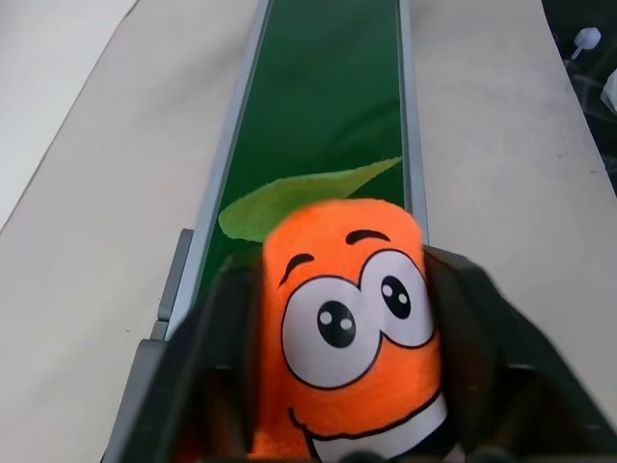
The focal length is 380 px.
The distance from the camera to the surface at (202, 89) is 26.5 centimeters.
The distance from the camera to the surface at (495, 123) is 25.9 centimeters.
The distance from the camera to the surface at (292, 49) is 19.9 centimeters.
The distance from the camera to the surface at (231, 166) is 15.7 centimeters.
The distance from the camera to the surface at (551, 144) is 25.3 centimeters.
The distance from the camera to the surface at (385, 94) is 18.2 centimeters.
